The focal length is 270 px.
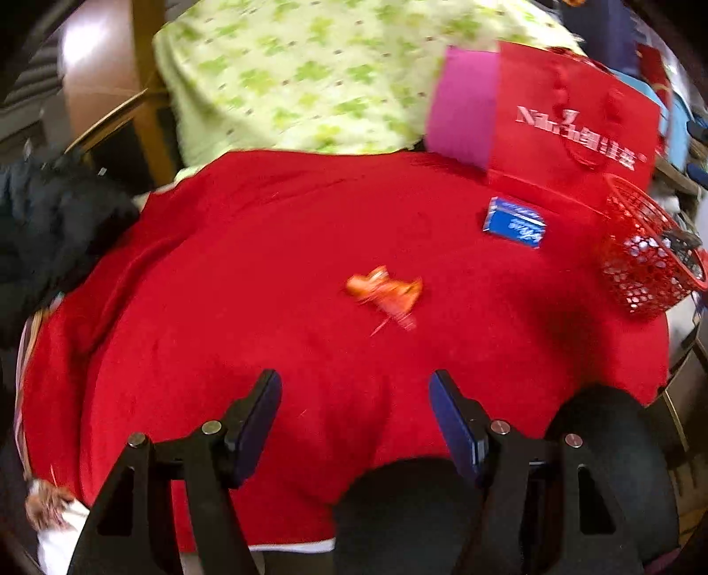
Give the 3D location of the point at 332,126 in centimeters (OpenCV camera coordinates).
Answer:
(-7.2, -60.4, 78.3)

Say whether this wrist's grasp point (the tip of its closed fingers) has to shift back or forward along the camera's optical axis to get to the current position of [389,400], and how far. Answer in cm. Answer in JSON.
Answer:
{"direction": "forward", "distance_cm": 8.0}

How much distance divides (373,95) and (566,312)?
3.190ft

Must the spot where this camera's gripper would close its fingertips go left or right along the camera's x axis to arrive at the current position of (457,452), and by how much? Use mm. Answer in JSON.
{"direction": "right", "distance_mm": 35}

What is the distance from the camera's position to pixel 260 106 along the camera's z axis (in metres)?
0.716

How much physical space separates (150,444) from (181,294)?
1.139 feet

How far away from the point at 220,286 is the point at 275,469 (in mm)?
258

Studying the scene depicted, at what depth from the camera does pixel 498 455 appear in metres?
0.063

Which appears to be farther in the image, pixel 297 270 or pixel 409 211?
pixel 409 211

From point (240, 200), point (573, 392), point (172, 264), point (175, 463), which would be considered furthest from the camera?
point (240, 200)

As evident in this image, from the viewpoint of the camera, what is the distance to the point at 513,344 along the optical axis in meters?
0.232

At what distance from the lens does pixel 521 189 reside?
43.2 centimetres

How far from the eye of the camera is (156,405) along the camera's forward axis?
21.6 cm

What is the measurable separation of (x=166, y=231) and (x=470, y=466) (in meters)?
0.641

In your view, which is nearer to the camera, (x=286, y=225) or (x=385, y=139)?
(x=286, y=225)

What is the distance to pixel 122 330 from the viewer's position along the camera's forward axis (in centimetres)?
30.1

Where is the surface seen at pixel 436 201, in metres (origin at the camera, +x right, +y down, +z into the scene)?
(0.151, -0.186, 0.453)

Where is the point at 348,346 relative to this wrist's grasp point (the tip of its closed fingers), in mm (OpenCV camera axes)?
(-4, 6, 123)

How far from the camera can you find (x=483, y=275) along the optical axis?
11.97 inches

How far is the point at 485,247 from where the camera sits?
346 millimetres

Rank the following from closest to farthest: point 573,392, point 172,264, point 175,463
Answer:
point 175,463 → point 573,392 → point 172,264

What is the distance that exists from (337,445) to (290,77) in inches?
42.99

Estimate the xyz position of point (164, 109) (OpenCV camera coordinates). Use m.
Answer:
(-0.727, -0.750, 0.648)

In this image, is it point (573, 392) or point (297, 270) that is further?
point (297, 270)

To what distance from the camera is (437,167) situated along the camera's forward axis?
59.7cm

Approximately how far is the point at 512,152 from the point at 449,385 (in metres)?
0.516

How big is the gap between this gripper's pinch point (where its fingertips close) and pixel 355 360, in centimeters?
11.2
